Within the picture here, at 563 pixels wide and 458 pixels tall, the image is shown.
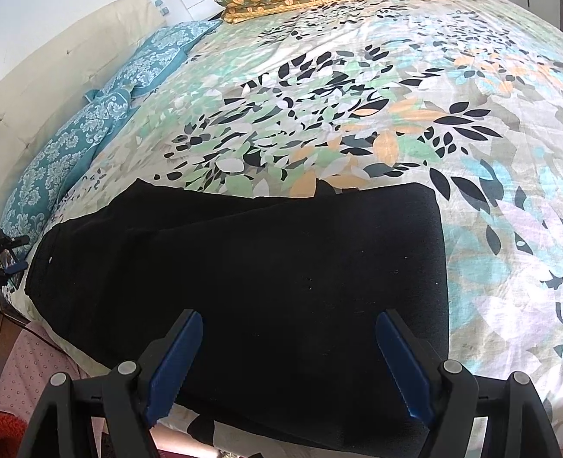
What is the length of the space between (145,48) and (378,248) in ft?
4.541

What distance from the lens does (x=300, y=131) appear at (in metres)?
0.313

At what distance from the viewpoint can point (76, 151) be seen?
62.0cm

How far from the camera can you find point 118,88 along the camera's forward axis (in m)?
0.810

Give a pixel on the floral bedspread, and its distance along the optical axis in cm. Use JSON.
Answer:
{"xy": [370, 95], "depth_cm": 30.6}

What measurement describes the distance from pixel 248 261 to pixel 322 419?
0.122 metres

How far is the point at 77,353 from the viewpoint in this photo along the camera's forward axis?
0.811 ft

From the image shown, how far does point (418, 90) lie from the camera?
279mm

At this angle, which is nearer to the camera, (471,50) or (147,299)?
(147,299)

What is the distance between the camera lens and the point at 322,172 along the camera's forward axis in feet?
0.816

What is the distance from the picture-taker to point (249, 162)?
0.311 meters

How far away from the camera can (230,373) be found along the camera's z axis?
0.153 m

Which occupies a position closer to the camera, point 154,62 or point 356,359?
point 356,359

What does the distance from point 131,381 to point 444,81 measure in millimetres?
422

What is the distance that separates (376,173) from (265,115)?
220 mm

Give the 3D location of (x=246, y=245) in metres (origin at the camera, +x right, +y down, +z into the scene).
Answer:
(-0.027, 0.013, 0.204)

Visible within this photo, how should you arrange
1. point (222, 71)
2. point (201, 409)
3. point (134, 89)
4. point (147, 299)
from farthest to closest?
point (134, 89), point (222, 71), point (147, 299), point (201, 409)

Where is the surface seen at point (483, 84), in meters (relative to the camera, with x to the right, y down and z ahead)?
(0.273, -0.203, 0.244)
